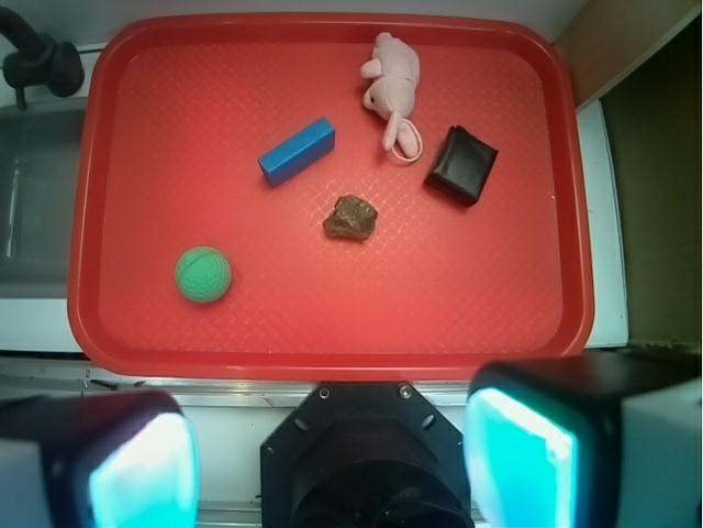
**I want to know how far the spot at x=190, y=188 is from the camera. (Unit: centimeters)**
29

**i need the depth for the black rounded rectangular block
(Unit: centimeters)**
27

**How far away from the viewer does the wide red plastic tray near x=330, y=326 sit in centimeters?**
28

